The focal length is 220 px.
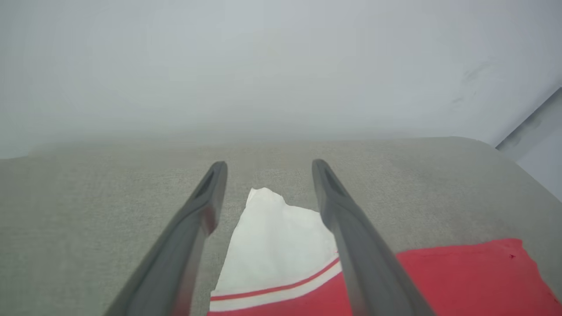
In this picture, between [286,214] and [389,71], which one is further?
[389,71]

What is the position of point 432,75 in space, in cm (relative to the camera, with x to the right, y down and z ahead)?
(42.1, -20.4, 58.0)

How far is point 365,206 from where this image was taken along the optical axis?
1.018 feet

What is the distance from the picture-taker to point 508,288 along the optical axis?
0.805ft

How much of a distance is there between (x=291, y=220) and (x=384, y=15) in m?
0.454

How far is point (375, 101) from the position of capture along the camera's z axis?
594 millimetres

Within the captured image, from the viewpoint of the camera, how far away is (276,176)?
338mm

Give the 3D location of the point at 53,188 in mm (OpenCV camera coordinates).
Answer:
(-302, 53, 272)

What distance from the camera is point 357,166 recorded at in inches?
15.02

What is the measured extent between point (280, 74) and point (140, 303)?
18.62 inches

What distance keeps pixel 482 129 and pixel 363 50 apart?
0.725 m

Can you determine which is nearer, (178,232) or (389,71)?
(178,232)

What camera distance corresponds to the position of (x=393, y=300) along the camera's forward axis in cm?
5.0

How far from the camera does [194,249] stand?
0.224ft

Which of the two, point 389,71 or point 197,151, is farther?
point 389,71

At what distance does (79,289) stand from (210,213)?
22.9cm

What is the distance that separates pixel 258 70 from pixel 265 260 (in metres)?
0.369

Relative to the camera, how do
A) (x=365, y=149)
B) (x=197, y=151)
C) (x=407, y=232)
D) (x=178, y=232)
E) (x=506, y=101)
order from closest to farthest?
(x=178, y=232) → (x=407, y=232) → (x=197, y=151) → (x=365, y=149) → (x=506, y=101)

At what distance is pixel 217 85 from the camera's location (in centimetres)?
46.0

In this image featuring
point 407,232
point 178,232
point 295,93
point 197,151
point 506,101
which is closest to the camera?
point 178,232

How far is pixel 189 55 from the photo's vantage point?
40.9 cm

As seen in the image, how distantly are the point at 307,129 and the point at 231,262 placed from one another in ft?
1.428

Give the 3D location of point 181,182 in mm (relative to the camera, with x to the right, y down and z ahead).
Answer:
(-140, 47, 305)
